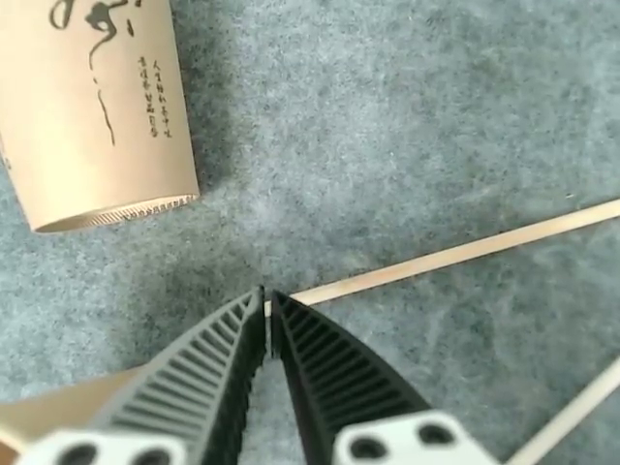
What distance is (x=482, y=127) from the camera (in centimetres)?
14.9

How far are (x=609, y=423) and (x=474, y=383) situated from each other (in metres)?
0.044

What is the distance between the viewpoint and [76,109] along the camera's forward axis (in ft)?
0.363

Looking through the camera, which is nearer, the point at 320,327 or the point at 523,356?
the point at 320,327

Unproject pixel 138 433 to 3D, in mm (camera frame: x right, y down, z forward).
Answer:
(-30, 35, 78)

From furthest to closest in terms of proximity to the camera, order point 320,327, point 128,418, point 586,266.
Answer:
point 586,266 > point 320,327 > point 128,418

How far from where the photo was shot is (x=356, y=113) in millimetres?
153

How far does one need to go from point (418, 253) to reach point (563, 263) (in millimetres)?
46

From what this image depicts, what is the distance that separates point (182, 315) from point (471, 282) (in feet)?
0.331

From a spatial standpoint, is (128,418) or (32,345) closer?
(128,418)

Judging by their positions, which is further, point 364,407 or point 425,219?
point 425,219

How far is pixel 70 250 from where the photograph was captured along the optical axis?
6.38 inches

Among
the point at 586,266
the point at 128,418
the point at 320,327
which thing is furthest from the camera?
the point at 586,266

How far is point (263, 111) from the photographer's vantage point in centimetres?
15.7

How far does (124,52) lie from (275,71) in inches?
2.22

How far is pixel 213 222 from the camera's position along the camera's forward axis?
0.515 feet

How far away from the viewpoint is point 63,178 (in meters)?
0.113

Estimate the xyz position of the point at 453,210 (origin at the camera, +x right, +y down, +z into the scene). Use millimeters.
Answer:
(49, -8, 148)

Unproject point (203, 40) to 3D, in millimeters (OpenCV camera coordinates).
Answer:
(-38, -71, 161)

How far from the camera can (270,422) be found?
0.496 ft

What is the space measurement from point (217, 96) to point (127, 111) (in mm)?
49

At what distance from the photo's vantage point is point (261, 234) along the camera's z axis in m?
0.155

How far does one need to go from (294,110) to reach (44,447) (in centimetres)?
12.2
